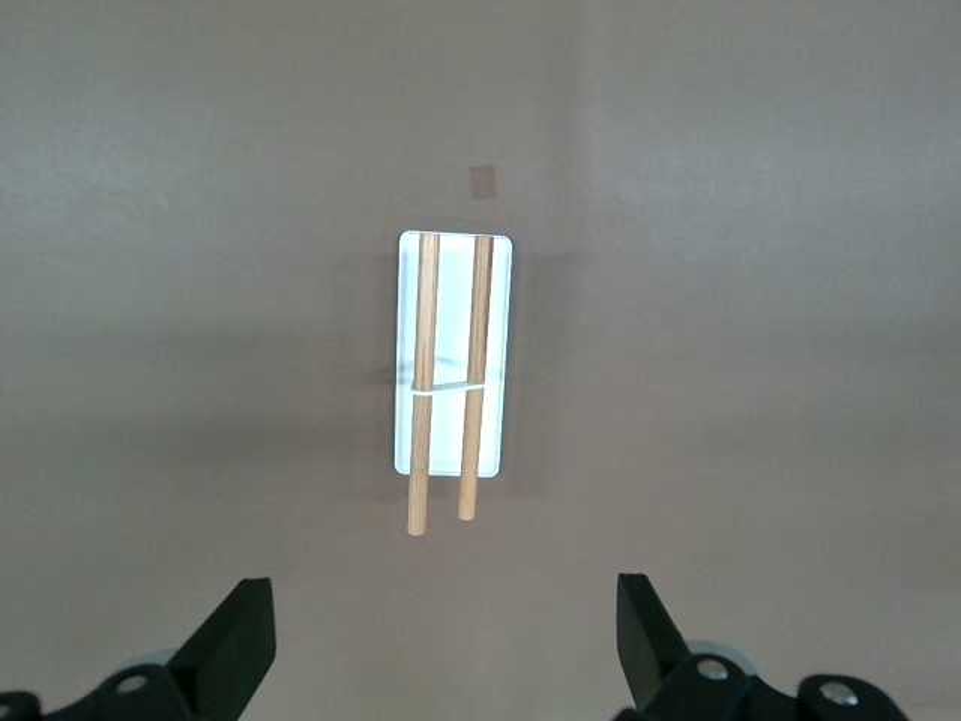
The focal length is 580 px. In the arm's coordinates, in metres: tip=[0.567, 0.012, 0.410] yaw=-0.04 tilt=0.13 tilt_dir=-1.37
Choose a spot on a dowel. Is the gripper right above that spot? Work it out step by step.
Dowel: pixel (428, 241)
Going straight down, the gripper lands at: (461, 342)
Gap right in the picture ~ -0.020 m
Gap up in the picture ~ 0.096 m
Picture right, in the arm's axes = (cos(yaw), sin(yaw)) = (cos(-0.04), sin(-0.04)) = (0.999, -0.040)
Picture up, in the arm's axes = (-sin(yaw), cos(yaw)) = (0.040, 0.999)
Move = gap right * picture right + gap up * picture up = -0.020 * (0.999, -0.040) + 0.096 * (0.040, 0.999) = (-0.016, 0.097) m
Goal = tip + move = (0.567, 0.012) + (-0.016, 0.097) = (0.551, 0.109) m
Length of the move = sqrt((-0.016)**2 + 0.097**2) = 0.098 m
Lined up (within 0.02 m)? 0.098 >= 0.02, so no
